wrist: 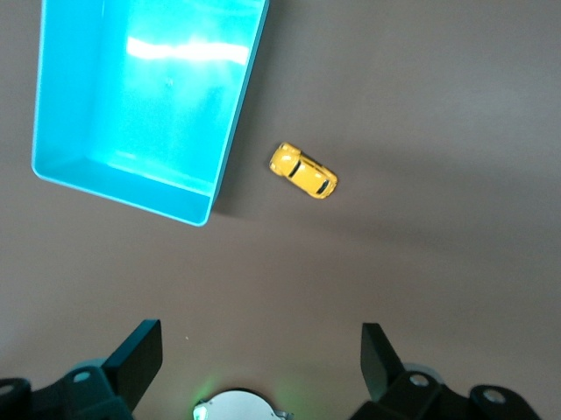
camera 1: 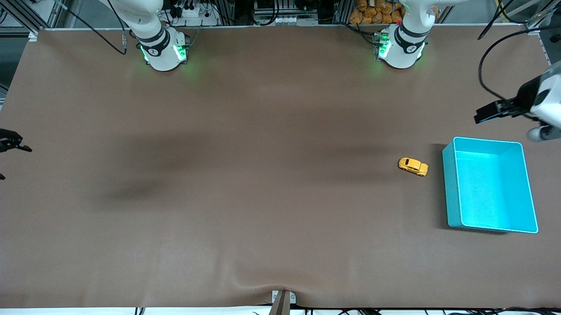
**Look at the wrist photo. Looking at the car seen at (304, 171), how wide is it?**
4.4 centimetres.

